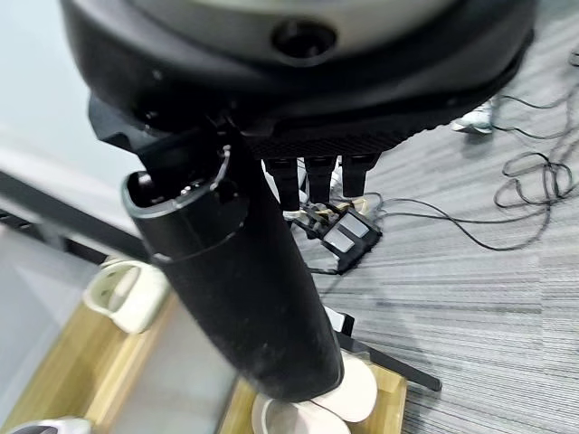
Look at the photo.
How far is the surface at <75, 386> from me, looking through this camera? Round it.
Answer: Its depth is about 0.42 m.
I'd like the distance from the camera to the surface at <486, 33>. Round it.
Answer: Somewhere near 0.04 m.
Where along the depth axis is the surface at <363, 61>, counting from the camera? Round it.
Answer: It's roughly 0.04 m from the lens.
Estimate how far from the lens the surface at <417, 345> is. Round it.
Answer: I'd estimate 0.76 m.
